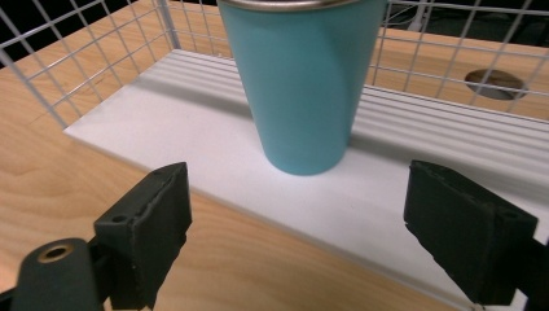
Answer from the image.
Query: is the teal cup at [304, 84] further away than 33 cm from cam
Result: no
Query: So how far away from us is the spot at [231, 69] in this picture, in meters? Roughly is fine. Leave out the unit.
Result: 0.30
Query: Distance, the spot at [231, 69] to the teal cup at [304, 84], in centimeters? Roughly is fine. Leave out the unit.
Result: 18
